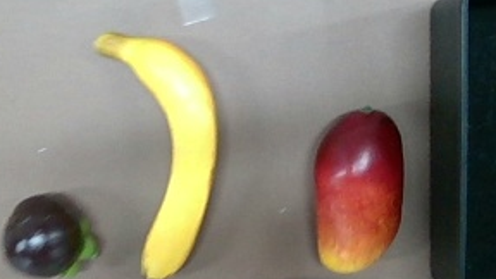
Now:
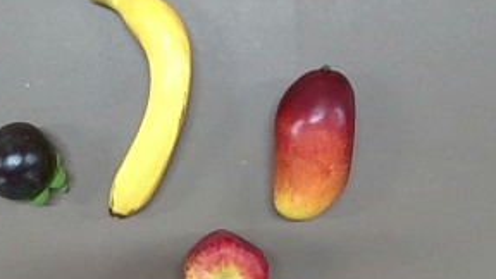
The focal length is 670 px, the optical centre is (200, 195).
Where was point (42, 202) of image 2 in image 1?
[72, 274]
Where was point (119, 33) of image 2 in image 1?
[134, 87]
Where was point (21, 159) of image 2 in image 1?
[45, 238]
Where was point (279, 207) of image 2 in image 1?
[326, 262]
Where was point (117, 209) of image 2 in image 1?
[152, 275]
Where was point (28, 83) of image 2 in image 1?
[43, 148]
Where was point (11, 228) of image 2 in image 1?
out of view
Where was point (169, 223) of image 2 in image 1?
out of view
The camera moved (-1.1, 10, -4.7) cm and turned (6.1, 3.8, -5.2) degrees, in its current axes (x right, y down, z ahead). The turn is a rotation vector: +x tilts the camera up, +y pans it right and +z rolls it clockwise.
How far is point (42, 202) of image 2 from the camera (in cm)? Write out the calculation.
In image 1: (72, 274)
Lens distortion: small
Without the rotation = (72, 274) rotated by (-6.1, -3.8, 5.2) degrees = (12, 335)
Disparity in y = 335 - 202 = 133 px
Pixels from centre = 335 - 195 = 140 px
Depth = (focal length * move down - pixels from centre * move ahead) / disparity = (670 * 10 - 140 * (-4.7)) / 133 = (6700 - (-658)) / 133 = 7358 / 133 = 55.3 cm
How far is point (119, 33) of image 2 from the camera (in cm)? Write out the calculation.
In image 1: (134, 87)
Lens distortion: small
Without the rotation = (134, 87) rotated by (-6.1, -3.8, 5.2) degrees = (97, 151)
Disparity in y = 151 - 33 = 118 px
Pixels from centre = 151 - 195 = -44 px
Depth = (focal length * move down - pixels from centre * move ahead) / disparity = (670 * 10 - (-44) * (-4.7)) / 118 = (6700 - 206.8) / 118 = 6493.2 / 118 = 55.0 cm
